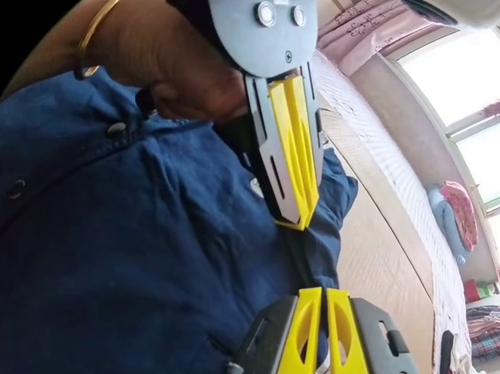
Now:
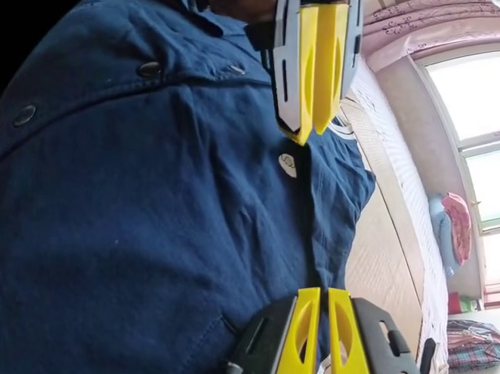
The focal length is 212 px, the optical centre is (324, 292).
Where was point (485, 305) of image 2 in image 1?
out of view
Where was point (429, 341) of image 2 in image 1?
[446, 333]
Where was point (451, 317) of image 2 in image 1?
[470, 305]
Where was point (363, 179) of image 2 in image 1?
[343, 186]
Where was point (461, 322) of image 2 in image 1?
[481, 308]
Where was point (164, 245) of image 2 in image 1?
[150, 281]
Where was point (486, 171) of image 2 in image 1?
[477, 152]
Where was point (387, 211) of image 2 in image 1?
[379, 211]
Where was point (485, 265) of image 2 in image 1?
[496, 247]
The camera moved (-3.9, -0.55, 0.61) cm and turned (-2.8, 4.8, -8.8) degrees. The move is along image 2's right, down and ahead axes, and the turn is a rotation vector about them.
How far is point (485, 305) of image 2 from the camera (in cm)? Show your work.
Same point in image 1: out of view, so can't triangulate
Estimated depth ≈ 274.0 cm
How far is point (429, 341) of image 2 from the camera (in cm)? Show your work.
Same point in image 1: (446, 333)
Lens distortion: too large to triangulate
Estimated depth ≈ 84.5 cm
